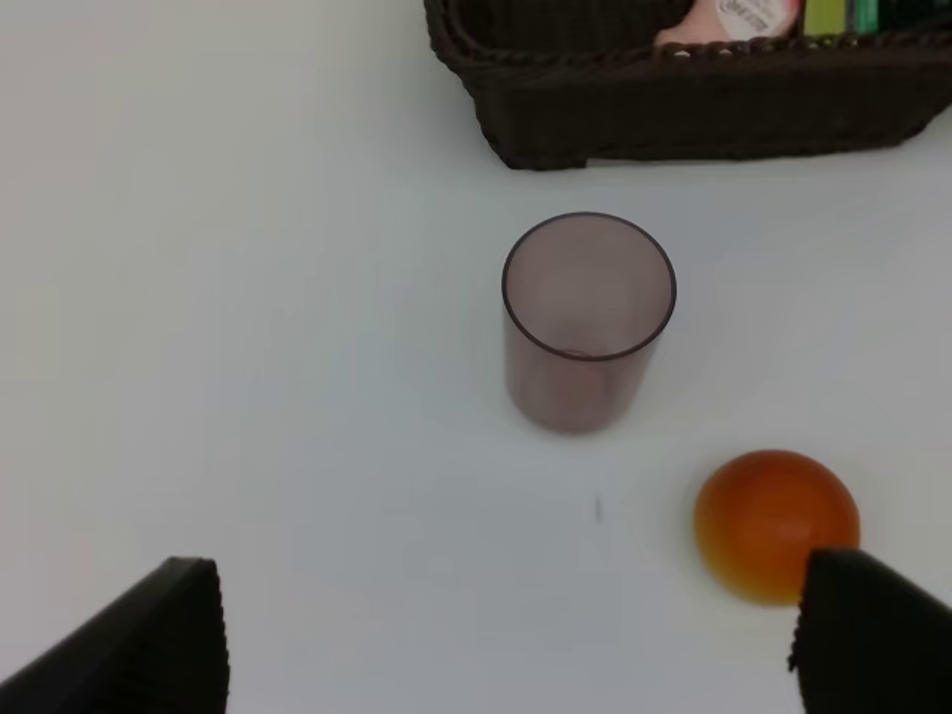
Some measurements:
Query: What would you say the width of the cup is?
Result: 2.6 in
Query: Find the depth of the orange.
Result: 14.9 in
Query: Give me the depth of the pink bottle.
Result: 19.4 in
Query: What's the z-distance of the cup from the camera?
Result: 16.1 in
